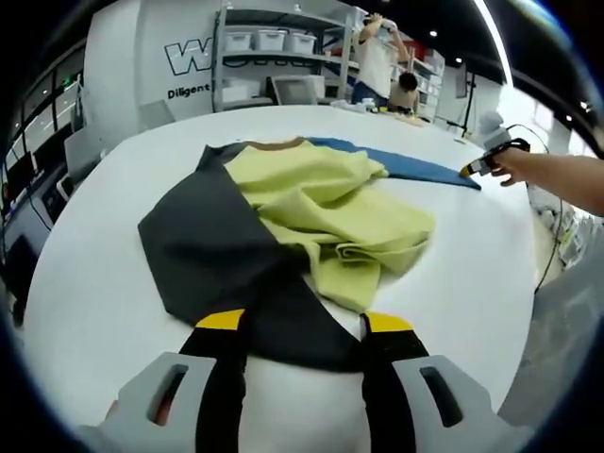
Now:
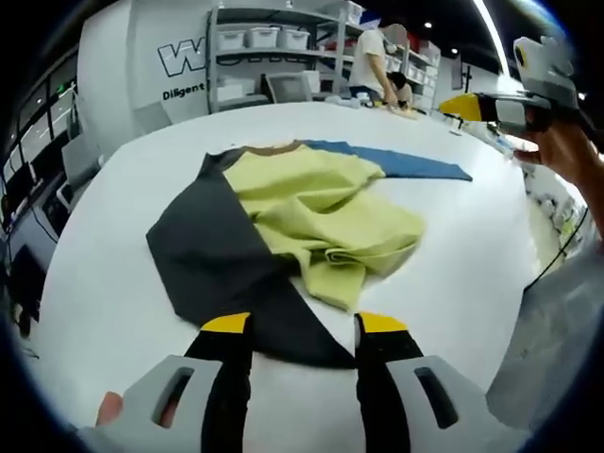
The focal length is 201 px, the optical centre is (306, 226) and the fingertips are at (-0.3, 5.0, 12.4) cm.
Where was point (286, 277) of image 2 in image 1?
[295, 274]
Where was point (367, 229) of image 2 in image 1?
[377, 225]
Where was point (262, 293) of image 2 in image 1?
[266, 290]
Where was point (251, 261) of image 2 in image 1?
[252, 255]
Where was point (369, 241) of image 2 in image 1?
[381, 236]
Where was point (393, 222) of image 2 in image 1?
[403, 218]
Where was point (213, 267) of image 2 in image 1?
[210, 261]
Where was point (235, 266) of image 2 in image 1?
[234, 261]
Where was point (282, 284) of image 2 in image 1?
[288, 281]
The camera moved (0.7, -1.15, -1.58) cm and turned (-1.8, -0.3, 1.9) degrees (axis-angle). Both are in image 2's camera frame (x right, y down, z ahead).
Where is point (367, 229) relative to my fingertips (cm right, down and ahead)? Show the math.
Same point in image 1: (377, 225)
Lens distortion: small
Corrected for the turn = (377, 225) rotated by (1.8, 0.3, -1.9) degrees = (378, 216)
Parallax in y = 216 - 229 = -13 px
Pixels from centre = 216 - 226 = -10 px
Depth = (focal length * move down - pixels from centre * move ahead) / parallax = (201 * (-1.15) - (-10) * (-1.58)) / (-13) = (-231.15 - 15.8) / (-13) = -246.95 / (-13) = 19.0 cm
Right of the camera: about 6.0 cm
Down from the camera: about 0.3 cm
From the fingertips = (right, down, depth) - fingertips = (6.0, 0.3, 19.0) - (-0.3, 5.0, 12.4) = (6.3, -4.7, 6.6) cm
Is that point where the fingertips would close? no
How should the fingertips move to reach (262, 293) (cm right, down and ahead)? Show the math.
Same point in image 1: (266, 290)
Lens distortion: small
Corrected for the turn = (266, 290) rotated by (1.8, 0.3, -1.9) degrees = (269, 284)
Parallax in y = 284 - 293 = -9 px, too small to triangulate
Depth: about 14.8 cm
Right of the camera: about -3.4 cm
Down from the camera: about 5.2 cm
From the fingertips = (right, down, depth) - fingertips = (-3.4, 5.2, 14.8) - (-0.3, 5.0, 12.4) = (-3.1, 0.2, 2.4) cm
Is that point where the fingertips would close? no
